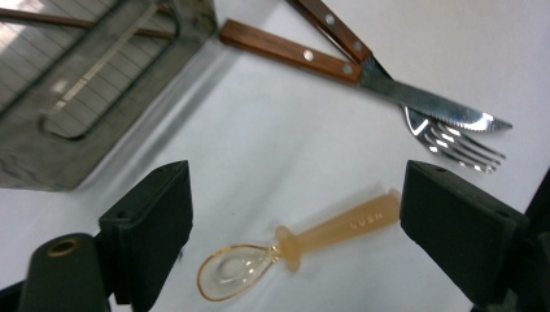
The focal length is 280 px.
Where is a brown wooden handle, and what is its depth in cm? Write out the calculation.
Pixel: (239, 35)
Edge pixels: (222, 29), (358, 75)
Span in the image = sqrt((358 - 222)^2 + (75 - 29)^2) = 144 px
Actual span ≈ 9.5 cm
Distance = focal length * actual span / span in the image = 280 * 9.5 / 144 = 18.5 cm
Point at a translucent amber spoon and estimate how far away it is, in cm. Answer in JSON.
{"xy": [234, 268], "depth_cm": 17.0}
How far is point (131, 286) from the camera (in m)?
0.07
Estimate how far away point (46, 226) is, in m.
0.17
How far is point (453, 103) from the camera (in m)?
0.19
